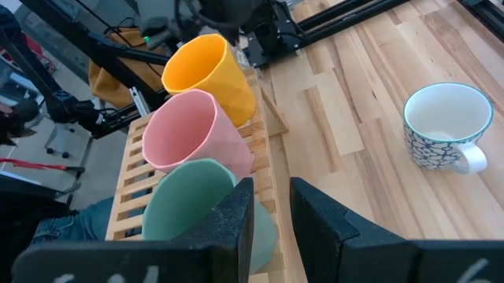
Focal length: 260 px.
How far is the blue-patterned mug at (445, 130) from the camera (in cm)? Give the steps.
True size ~ 11.2 cm
Opposite edges: (441, 169), (451, 83)
Apparent size = sqrt((451 - 441)**2 + (169 - 83)**2) = 87 px
Depth = focal length * true size / apparent size = 260 * 11.2 / 87 = 33.5 cm
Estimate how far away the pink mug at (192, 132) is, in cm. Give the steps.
True size ~ 9.8 cm
Opposite edges: (147, 127), (241, 138)
Apparent size = sqrt((241 - 147)**2 + (138 - 127)**2) = 95 px
Depth = focal length * true size / apparent size = 260 * 9.8 / 95 = 26.8 cm
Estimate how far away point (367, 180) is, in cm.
40.0
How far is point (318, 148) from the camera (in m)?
0.464
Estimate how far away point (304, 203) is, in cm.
8.5
